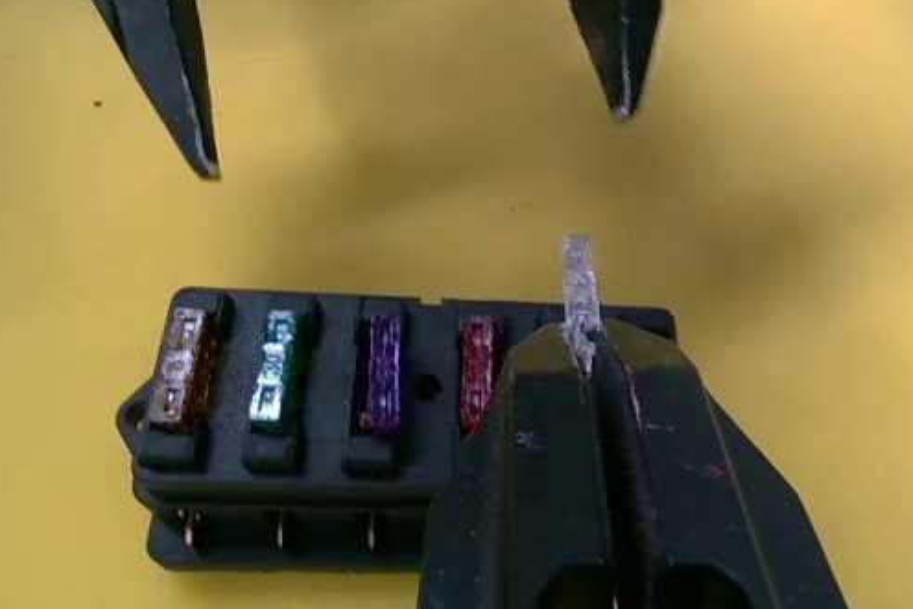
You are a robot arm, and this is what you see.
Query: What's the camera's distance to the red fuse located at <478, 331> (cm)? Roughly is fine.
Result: Roughly 12 cm
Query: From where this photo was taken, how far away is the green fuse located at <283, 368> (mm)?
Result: Roughly 119 mm
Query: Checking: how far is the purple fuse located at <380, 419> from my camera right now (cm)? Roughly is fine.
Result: Roughly 12 cm
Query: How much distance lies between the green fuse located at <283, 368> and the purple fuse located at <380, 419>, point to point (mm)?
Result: Roughly 19 mm
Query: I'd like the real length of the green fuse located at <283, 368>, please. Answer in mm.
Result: Roughly 21 mm
